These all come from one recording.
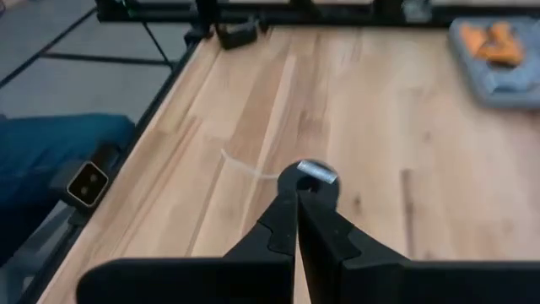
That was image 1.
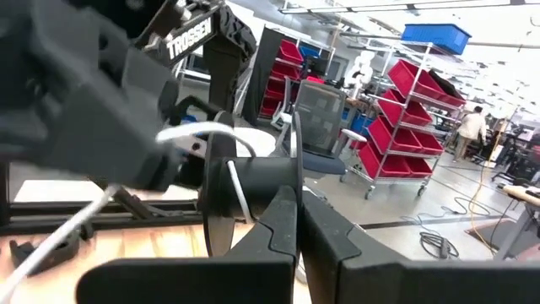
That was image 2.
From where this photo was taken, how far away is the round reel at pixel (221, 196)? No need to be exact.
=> 5in
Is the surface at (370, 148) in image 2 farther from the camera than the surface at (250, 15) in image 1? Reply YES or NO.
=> YES
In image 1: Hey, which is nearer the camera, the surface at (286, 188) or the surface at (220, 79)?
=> the surface at (286, 188)
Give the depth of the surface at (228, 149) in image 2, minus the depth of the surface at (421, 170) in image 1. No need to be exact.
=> -8in
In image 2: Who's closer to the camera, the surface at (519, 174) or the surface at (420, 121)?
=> the surface at (420, 121)
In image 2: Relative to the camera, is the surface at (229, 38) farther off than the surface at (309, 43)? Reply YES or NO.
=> NO
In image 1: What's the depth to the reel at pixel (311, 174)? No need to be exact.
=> 12in
